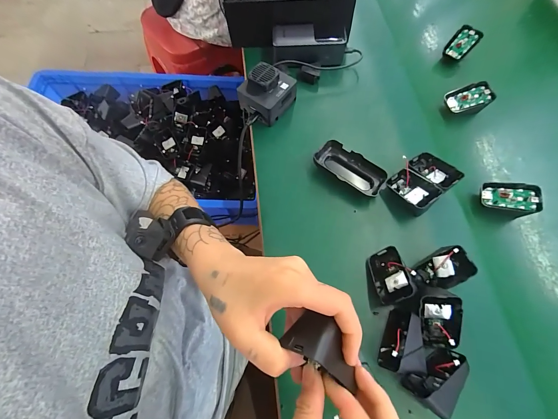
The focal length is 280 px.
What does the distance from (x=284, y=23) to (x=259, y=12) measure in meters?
0.05

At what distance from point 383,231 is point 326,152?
0.491 ft

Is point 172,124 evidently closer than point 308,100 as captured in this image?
No

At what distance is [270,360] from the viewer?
187 millimetres

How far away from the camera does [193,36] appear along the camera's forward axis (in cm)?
90.2

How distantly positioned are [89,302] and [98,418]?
0.269 feet

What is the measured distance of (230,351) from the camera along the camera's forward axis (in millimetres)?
380

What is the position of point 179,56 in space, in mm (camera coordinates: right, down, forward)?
(-339, -519, 938)

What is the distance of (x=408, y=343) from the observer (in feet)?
1.01

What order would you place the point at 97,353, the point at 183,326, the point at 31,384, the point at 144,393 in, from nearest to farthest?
the point at 31,384 < the point at 97,353 < the point at 144,393 < the point at 183,326

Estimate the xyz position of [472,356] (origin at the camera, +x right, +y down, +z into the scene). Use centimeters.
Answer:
(24.3, 18.4, 34.7)

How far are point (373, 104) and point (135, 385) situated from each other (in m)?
0.52

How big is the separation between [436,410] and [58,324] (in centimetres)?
35.8

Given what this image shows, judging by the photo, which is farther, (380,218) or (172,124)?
(172,124)

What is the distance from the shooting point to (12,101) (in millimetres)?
196

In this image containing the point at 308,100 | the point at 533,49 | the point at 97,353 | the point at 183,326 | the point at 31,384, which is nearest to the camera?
the point at 31,384

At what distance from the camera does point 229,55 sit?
97.6 centimetres

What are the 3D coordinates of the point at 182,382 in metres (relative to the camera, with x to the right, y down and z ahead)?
(-0.110, 0.196, 0.314)

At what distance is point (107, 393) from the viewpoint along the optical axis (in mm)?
208

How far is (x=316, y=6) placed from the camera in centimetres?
47.9

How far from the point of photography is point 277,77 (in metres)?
0.45

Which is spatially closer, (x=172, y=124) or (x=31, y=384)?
(x=31, y=384)

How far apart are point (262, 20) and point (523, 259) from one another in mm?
572
